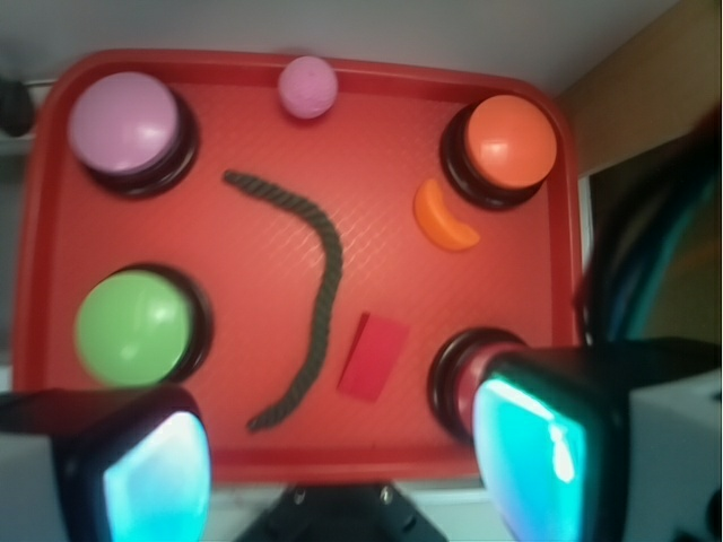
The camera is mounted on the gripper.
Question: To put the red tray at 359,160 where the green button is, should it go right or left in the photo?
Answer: left

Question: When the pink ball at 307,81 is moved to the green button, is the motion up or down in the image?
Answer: down

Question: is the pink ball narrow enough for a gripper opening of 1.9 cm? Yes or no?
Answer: No

